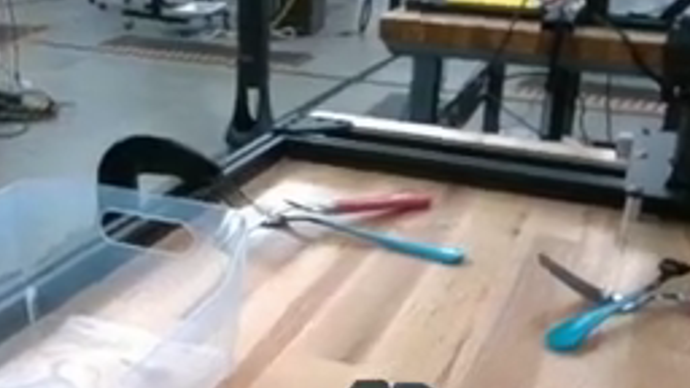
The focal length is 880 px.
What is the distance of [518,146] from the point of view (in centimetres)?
84.3

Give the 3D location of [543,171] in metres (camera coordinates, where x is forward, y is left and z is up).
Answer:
(0.769, -0.171, 0.018)

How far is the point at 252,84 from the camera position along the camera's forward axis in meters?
3.936

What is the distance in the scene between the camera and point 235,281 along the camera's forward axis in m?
0.433

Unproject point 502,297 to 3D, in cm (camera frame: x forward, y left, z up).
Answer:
(55.8, -10.0, -6.7)

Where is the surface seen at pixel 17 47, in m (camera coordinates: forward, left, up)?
(5.266, 1.970, 0.873)

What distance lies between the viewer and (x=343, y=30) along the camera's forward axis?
595.1 cm

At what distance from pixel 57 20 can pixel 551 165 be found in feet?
18.497

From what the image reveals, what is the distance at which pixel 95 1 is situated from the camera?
6.139 m

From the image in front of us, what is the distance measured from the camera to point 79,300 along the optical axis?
50.3 centimetres

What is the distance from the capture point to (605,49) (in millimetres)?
1754

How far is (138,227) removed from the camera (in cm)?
48.4

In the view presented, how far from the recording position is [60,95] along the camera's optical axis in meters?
4.667

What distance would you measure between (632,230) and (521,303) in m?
0.182
